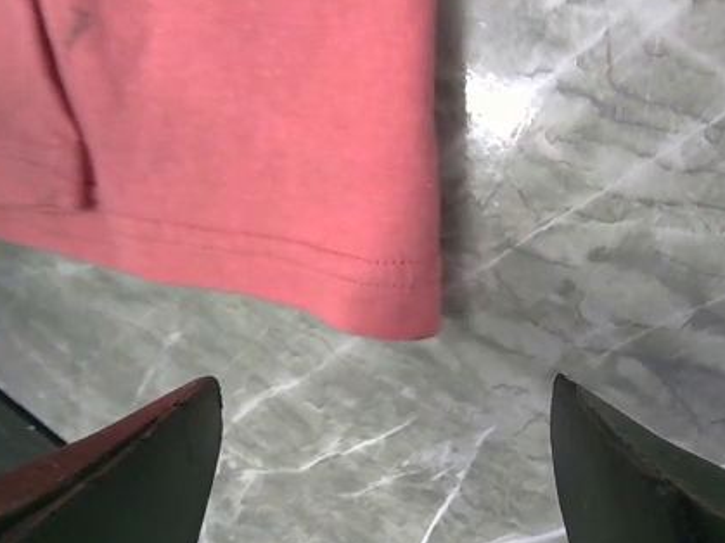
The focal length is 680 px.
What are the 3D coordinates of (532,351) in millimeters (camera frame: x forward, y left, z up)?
(178, -45, -21)

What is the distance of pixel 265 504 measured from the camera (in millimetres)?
258

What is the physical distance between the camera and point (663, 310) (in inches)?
6.16

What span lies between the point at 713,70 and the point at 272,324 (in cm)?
14.4

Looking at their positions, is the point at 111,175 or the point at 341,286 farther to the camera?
the point at 111,175

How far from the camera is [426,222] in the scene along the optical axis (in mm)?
165

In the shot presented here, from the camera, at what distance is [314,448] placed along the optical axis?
0.765 feet

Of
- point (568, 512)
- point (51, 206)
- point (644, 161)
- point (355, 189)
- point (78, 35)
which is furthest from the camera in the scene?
point (51, 206)

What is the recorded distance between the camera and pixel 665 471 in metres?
0.09

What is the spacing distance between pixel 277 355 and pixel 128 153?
78 millimetres

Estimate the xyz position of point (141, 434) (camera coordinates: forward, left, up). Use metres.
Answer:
(0.108, 0.035, -0.026)

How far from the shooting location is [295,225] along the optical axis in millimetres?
188

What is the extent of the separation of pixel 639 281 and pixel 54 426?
26.4 centimetres

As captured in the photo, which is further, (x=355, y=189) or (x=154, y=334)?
(x=154, y=334)

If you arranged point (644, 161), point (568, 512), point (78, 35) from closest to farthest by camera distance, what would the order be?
1. point (568, 512)
2. point (644, 161)
3. point (78, 35)

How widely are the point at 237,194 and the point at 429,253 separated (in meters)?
0.06

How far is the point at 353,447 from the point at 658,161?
131mm

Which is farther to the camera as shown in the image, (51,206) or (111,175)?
(51,206)

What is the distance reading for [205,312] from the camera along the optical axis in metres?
0.23

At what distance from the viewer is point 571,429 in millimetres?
124

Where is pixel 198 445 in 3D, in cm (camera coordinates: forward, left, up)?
(13.2, 3.2, -3.4)

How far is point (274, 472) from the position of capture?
248 millimetres

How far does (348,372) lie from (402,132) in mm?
83
